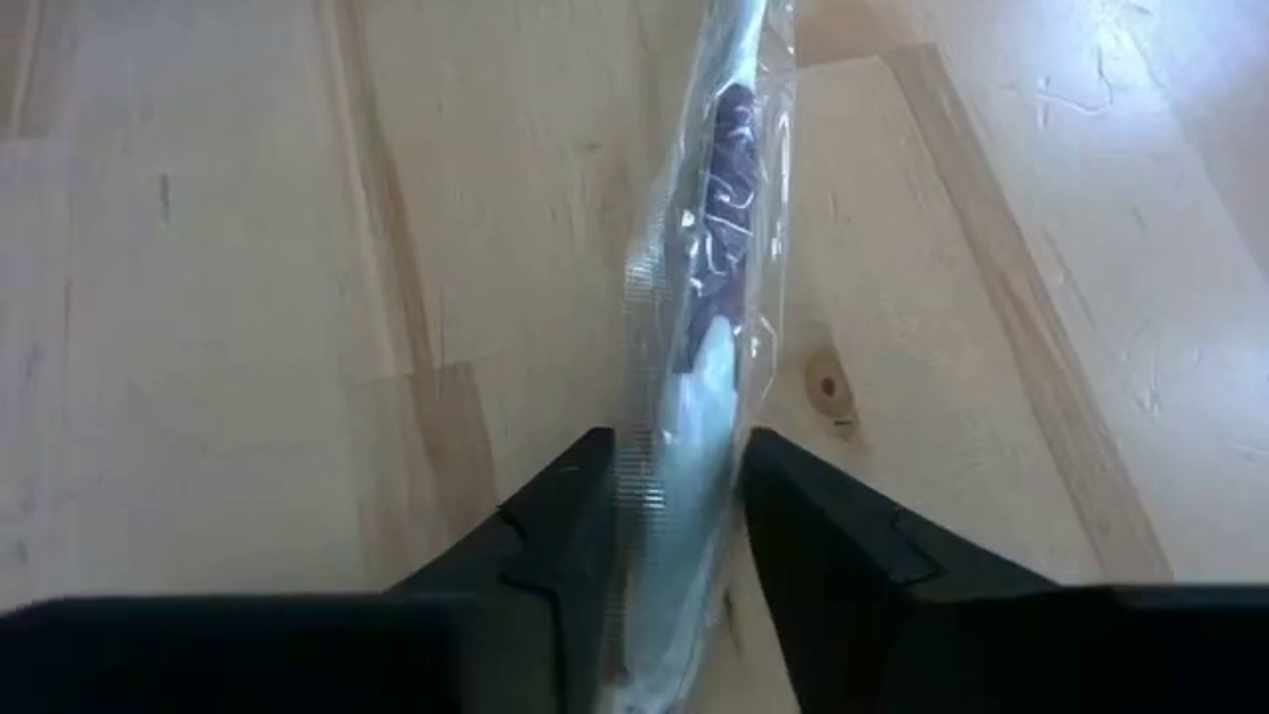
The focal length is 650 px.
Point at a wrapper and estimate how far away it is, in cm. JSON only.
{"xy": [710, 240], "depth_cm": 10.6}
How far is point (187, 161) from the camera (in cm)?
11.8
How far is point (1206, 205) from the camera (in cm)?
12.5
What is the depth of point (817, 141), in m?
0.12
